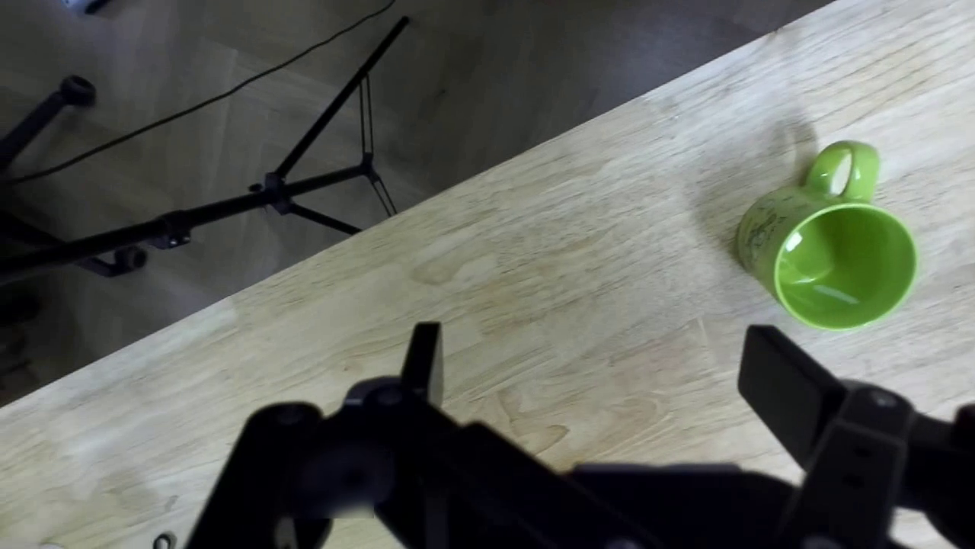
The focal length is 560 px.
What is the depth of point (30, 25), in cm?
127.7
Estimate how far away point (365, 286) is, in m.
0.521
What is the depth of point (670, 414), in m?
0.509
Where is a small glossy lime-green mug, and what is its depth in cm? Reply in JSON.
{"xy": [846, 259], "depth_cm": 42.5}
